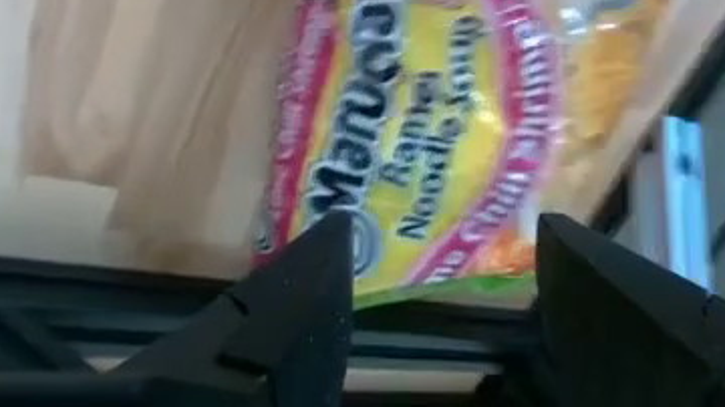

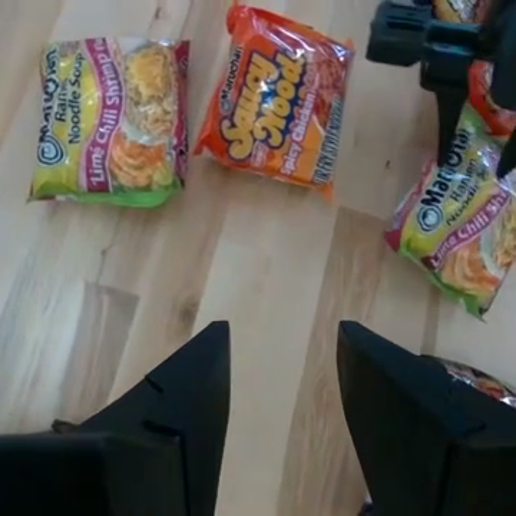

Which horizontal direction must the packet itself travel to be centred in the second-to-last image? Left
